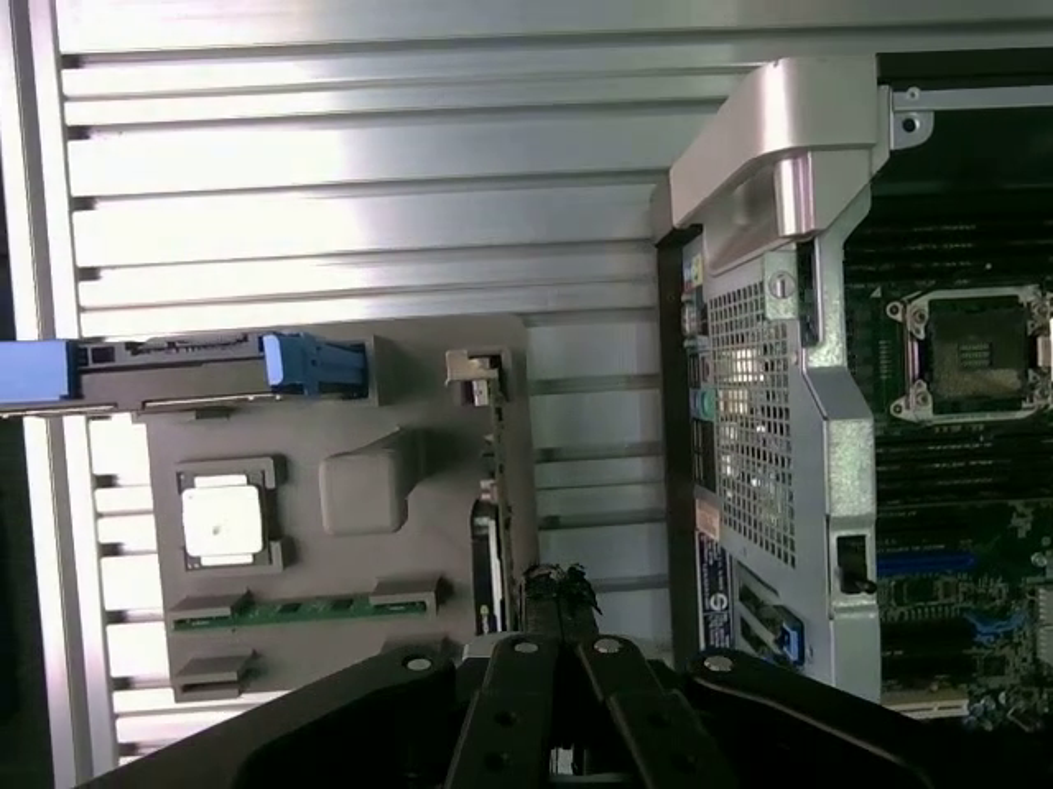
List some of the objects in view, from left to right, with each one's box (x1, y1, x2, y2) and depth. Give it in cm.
1. silver computer case: [655, 58, 892, 699], 22.1 cm
2. green motherboard: [846, 192, 1053, 731], 36.1 cm

